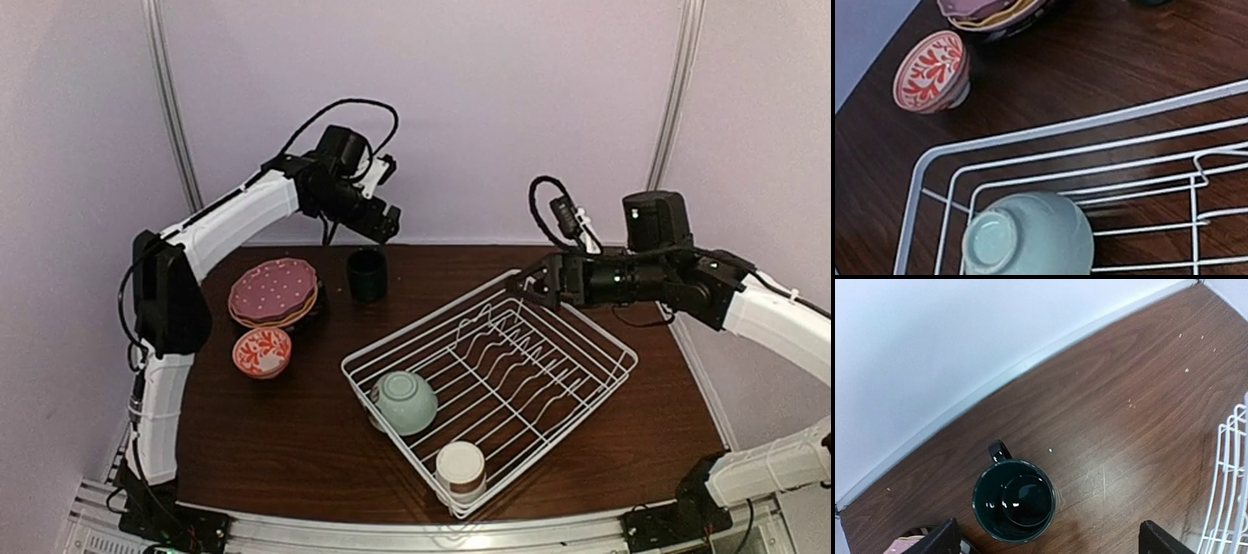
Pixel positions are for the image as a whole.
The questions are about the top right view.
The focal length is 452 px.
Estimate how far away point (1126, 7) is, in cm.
49.6
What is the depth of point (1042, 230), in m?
0.330
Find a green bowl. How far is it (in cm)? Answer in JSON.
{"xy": [1029, 255], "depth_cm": 32.0}
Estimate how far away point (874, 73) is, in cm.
74.2
